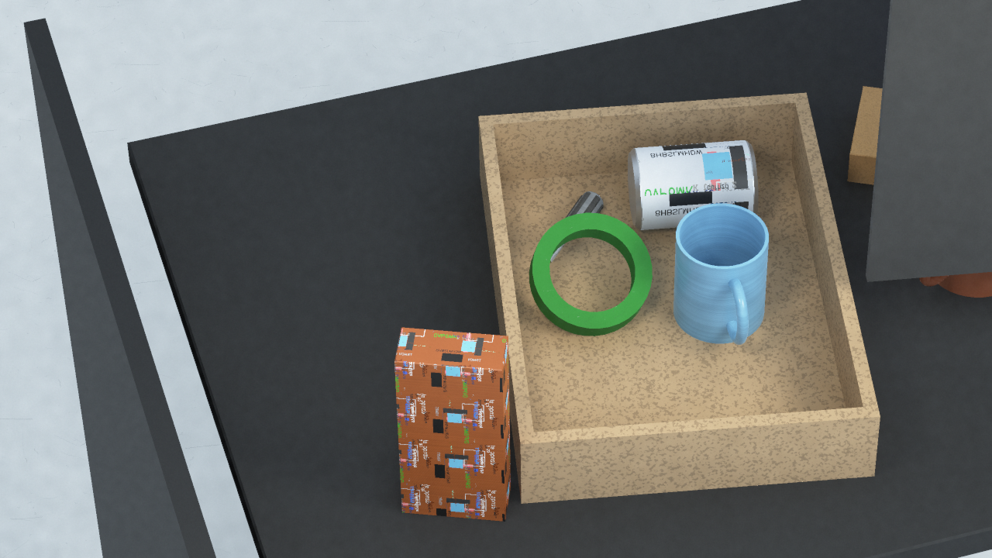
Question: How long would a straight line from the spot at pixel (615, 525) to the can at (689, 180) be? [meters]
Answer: ~0.36 m

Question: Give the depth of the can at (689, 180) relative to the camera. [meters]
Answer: ~3.06 m

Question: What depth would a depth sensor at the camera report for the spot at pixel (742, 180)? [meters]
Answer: ~3.07 m

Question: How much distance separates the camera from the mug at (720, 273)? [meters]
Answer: ~2.95 m

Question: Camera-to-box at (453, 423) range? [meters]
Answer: ~2.80 m

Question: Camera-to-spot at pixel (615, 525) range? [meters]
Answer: ~2.87 m

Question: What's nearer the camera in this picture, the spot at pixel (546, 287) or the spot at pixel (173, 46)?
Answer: the spot at pixel (546, 287)

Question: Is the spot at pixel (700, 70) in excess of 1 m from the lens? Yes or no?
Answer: yes

